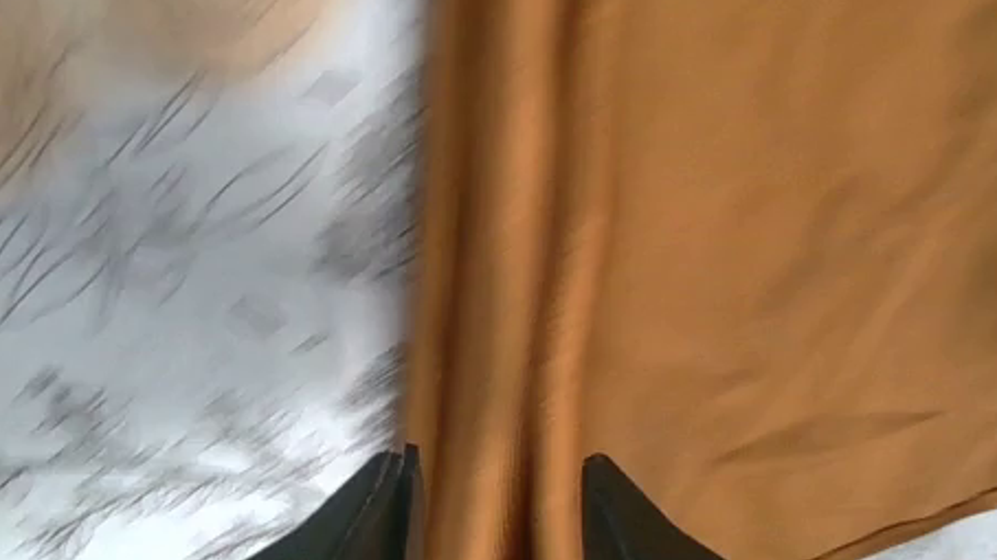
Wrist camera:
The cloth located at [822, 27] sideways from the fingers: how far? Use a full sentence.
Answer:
Relative to the jaws, the side-to-side position of the cloth located at [822, 27] is 62 mm to the right.
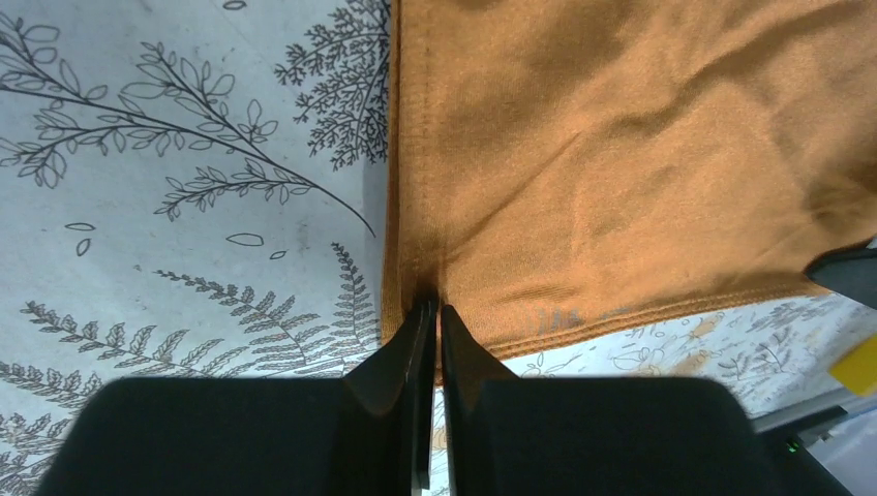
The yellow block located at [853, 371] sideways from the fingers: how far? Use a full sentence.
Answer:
Relative to the jaws, the side-to-side position of the yellow block located at [853, 371] is 343 mm to the right.
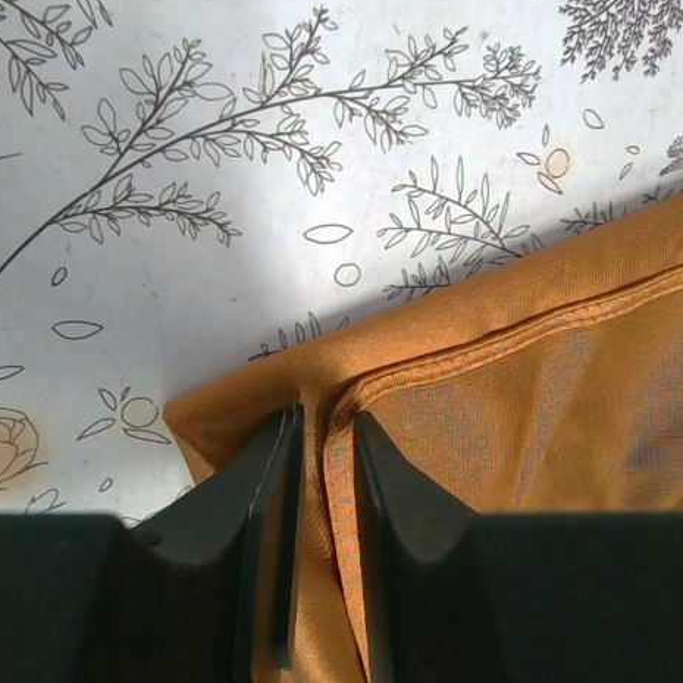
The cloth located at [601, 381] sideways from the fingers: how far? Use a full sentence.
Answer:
Relative to the jaws, the side-to-side position of the cloth located at [601, 381] is 82 mm to the right.
